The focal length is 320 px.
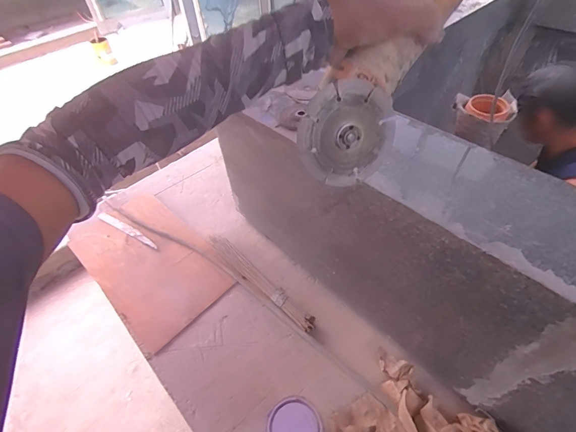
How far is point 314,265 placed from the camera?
84.2 centimetres

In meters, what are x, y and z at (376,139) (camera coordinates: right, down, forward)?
(0.091, -0.079, 0.331)

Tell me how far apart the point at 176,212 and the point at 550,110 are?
129.0 cm

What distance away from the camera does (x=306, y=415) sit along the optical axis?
22.39 inches

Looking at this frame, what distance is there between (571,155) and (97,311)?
7.221 feet

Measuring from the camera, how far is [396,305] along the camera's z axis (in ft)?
2.168

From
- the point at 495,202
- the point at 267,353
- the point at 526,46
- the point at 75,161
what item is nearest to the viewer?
the point at 75,161

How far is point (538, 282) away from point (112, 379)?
1.780 meters

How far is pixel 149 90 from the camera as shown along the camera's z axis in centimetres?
26.4

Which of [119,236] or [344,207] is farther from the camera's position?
[119,236]

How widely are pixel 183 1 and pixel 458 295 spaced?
8.529 ft

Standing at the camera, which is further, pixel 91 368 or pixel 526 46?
pixel 91 368

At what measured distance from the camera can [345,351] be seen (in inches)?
29.97

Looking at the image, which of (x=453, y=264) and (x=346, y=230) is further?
(x=346, y=230)

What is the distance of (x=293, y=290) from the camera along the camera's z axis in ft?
2.902

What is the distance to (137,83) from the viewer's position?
0.875 ft

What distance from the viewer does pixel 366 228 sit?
22.04 inches

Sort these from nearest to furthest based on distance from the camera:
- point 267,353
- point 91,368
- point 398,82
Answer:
1. point 398,82
2. point 267,353
3. point 91,368

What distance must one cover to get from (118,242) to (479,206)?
0.986 m

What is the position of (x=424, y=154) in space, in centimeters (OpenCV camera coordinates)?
(22.9, -10.3, 53.4)

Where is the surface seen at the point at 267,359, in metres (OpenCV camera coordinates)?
(-0.049, 0.340, 0.758)

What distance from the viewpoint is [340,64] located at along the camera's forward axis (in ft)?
1.084

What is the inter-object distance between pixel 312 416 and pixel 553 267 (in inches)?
17.45
